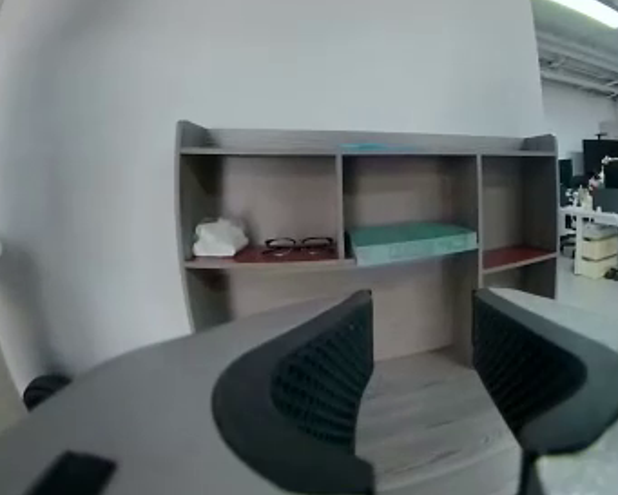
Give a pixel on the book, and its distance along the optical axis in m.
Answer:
(415, 238), 0.506 m

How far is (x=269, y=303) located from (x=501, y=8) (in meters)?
1.098

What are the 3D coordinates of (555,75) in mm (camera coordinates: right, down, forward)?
(3326, -2289, 2209)

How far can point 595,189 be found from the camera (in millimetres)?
1692

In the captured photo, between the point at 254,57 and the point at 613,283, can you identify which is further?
the point at 613,283

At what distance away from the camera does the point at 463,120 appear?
1.908ft

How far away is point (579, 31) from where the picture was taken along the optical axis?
1.332 meters

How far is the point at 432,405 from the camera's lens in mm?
564

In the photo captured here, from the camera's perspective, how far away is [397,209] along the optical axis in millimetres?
649

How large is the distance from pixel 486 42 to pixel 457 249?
623 millimetres

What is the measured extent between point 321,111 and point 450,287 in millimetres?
574

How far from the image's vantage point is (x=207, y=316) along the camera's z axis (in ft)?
2.173

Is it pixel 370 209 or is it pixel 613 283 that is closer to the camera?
pixel 370 209

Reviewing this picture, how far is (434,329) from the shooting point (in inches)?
28.74

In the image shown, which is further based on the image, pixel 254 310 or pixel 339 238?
pixel 254 310

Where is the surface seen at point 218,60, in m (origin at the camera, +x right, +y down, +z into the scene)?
(-0.249, -0.418, 0.585)

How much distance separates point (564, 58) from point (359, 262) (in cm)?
417.9

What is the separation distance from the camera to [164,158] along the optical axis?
0.648m
